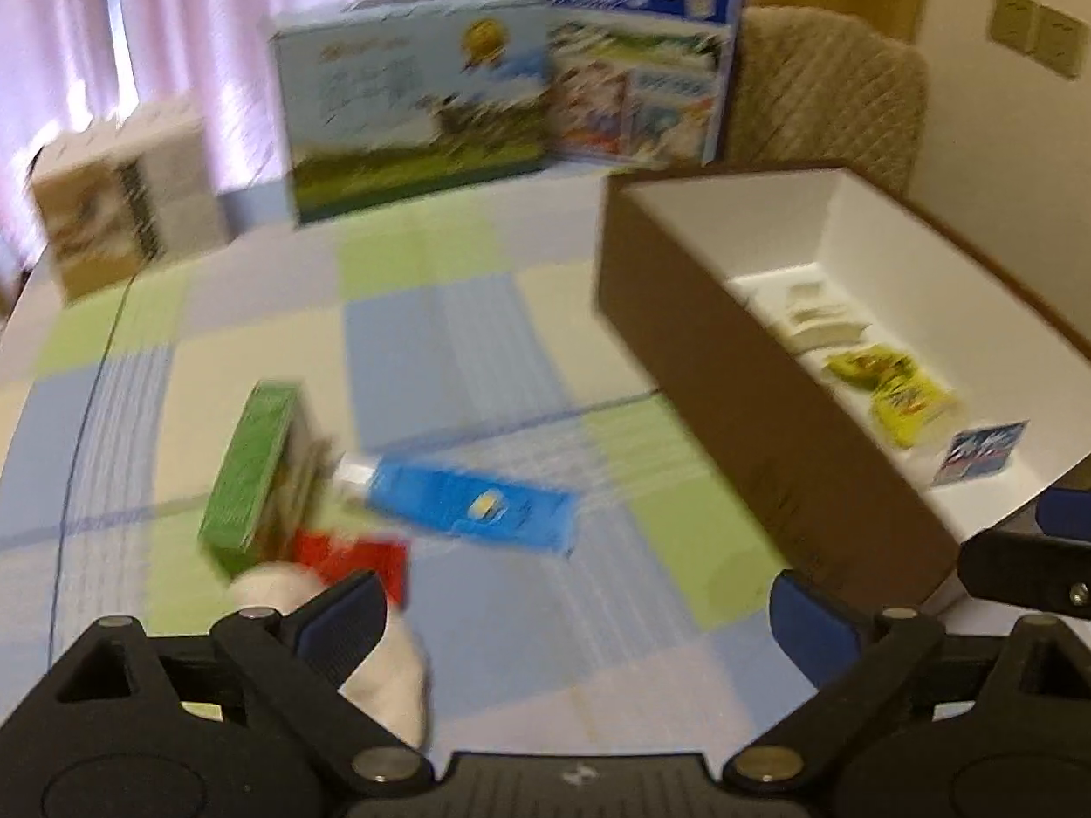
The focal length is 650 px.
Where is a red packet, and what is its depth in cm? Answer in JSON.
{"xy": [332, 555], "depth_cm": 30.8}
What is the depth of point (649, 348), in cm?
43.4
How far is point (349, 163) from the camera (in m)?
0.548
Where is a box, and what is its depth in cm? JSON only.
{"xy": [837, 499], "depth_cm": 29.1}
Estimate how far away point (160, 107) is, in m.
0.479
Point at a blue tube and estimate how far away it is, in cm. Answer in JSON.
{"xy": [463, 504], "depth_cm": 35.6}
